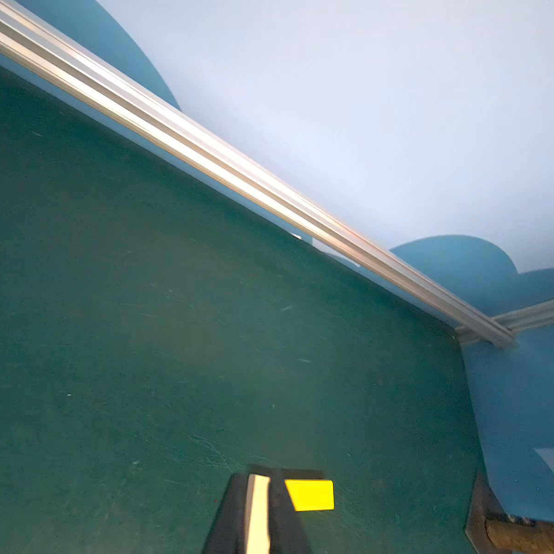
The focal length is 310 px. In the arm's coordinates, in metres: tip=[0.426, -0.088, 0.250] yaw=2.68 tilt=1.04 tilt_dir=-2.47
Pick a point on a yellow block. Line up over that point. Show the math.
Yellow block: pixel (312, 493)
Spot straight below the gripper: (103, 447)
Offset right in the image ≈ 0.241 m
Offset up in the image ≈ -0.051 m
Image right, in the arm's axes = (cos(yaw), sin(yaw)) = (cos(2.68), sin(2.68)) = (-0.895, 0.445)
Image up, in the arm's axes = (-sin(yaw), cos(yaw)) = (-0.445, -0.895)
Move = offset right × image right + offset up × image up = 0.241 × (-0.895, 0.445) + (-0.051) × (-0.445, -0.895) = (-0.193, 0.153) m
New position = tip + move = (0.426, -0.088) + (-0.193, 0.153) = (0.233, 0.065) m
Distance to move = √((-0.193)² + 0.153²) = 0.246 m
Lined up before moving (within 0.02 m)? 0.246 ≥ 0.02, so no
